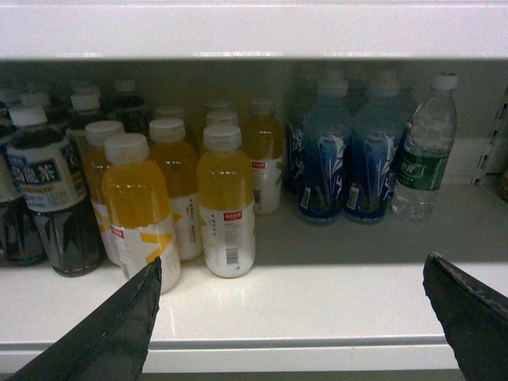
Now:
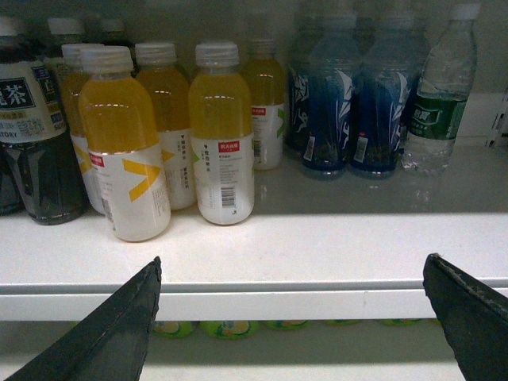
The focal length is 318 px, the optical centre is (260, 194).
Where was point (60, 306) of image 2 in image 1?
hidden
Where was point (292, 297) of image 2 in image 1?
[289, 352]
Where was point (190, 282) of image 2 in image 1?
[199, 339]
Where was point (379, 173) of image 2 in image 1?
[369, 219]
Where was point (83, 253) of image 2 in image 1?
hidden
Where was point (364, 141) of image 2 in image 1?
[356, 191]
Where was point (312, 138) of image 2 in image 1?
[308, 189]
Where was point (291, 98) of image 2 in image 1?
[289, 148]
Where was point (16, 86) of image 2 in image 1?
[46, 166]
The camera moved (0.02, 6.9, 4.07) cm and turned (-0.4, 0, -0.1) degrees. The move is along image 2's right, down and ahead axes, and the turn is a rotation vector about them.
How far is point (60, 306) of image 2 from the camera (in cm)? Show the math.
Match in image 1: hidden, so can't triangulate
Depth ~ 29.3 cm
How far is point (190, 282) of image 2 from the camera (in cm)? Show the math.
Match in image 1: (199, 339)
Lens distortion: small
With the camera's turn undone = (199, 339) rotated by (0.4, 0, 0.1) degrees = (199, 336)
Disparity in y = 336 - 282 = 54 px
Pixels from centre = 336 - 194 = 142 px
Depth = (focal length * move down - pixels from centre * move ahead) / disparity = (318 * 6.9 - 142 * 4.07) / 54 = (2194.2 - 577.94) / 54 = 1616.26 / 54 = 29.9 cm
